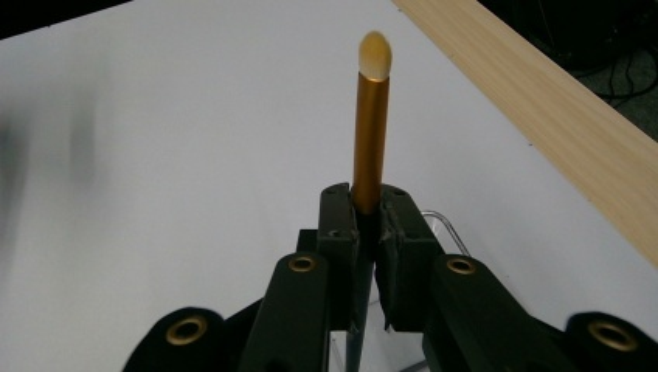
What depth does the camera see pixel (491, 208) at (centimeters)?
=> 22.9 cm.
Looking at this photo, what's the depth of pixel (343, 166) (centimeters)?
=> 26.0 cm or so.
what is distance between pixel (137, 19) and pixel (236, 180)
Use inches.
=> I'd say 11.5 in.
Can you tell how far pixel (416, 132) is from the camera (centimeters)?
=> Depth: 26.9 cm.
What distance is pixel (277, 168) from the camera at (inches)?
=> Roughly 10.5 in from the viewpoint.
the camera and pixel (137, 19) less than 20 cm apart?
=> no
